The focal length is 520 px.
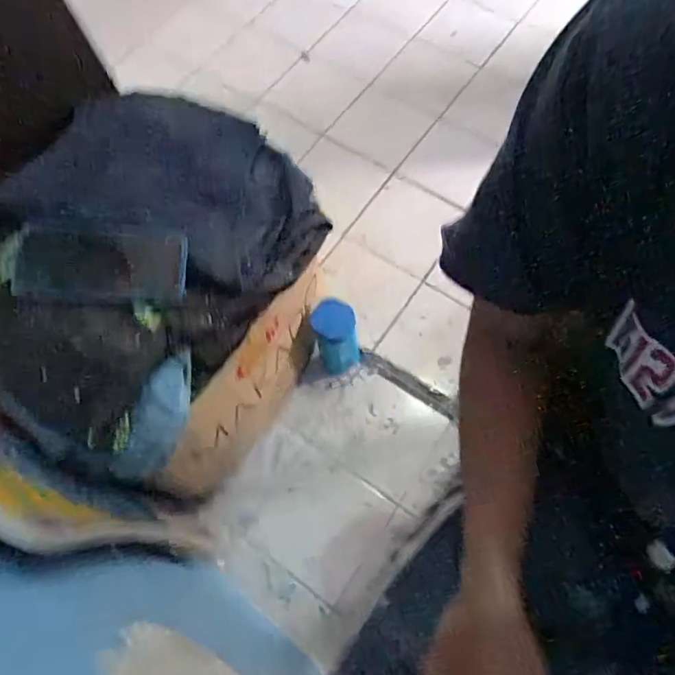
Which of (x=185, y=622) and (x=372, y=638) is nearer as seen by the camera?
(x=372, y=638)

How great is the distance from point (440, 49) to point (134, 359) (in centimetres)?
121.9

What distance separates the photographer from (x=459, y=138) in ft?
4.134

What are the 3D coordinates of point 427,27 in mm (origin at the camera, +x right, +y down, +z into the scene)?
(236, -810, 1361)

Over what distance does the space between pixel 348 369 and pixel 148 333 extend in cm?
50.7

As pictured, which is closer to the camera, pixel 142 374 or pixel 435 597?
pixel 435 597

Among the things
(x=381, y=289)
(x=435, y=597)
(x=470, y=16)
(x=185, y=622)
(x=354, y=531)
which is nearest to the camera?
(x=435, y=597)

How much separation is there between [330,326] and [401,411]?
9.22 inches

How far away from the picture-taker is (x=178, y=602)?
782mm

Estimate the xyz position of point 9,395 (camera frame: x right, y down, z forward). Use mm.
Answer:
(-332, 59, 528)

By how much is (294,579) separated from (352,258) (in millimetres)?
633

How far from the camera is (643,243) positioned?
0.348 meters

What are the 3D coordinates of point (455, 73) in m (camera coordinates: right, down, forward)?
(0.310, -0.696, 1.373)

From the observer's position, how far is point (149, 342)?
1.811 ft

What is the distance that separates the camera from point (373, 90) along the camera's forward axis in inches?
50.10

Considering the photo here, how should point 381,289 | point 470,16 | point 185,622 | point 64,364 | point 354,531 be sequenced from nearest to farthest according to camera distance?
point 64,364, point 185,622, point 354,531, point 381,289, point 470,16

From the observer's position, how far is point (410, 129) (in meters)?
1.234

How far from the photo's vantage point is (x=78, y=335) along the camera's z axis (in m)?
0.533

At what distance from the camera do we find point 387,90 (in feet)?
4.165

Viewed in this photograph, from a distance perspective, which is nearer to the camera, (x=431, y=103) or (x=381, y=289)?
(x=381, y=289)

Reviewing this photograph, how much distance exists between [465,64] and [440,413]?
997 millimetres

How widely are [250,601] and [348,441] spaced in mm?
307

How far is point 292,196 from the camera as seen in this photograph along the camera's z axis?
2.145 ft
